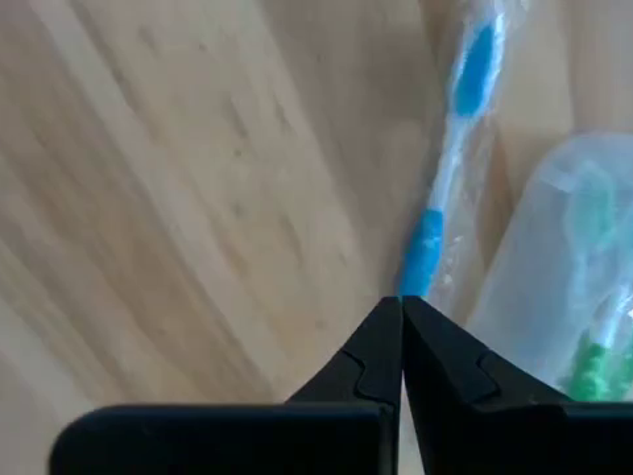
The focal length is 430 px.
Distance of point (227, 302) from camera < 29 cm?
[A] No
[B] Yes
B
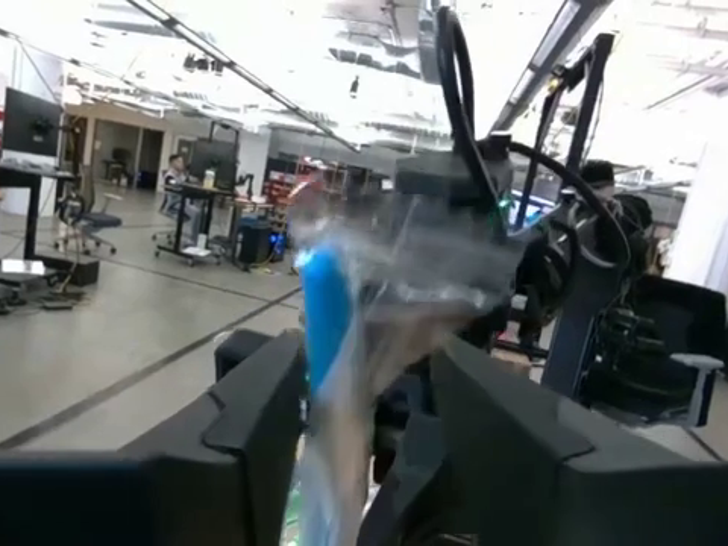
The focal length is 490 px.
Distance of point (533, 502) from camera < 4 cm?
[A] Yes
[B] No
B
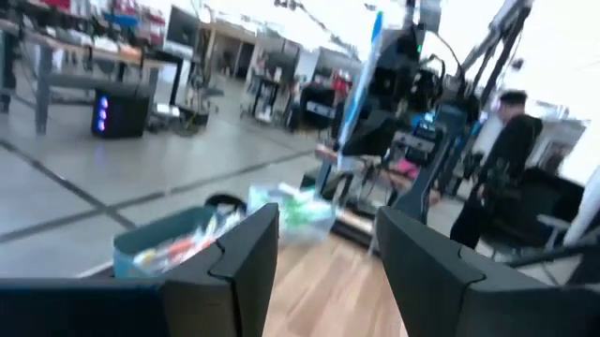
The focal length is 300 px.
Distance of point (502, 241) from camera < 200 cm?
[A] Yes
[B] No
B
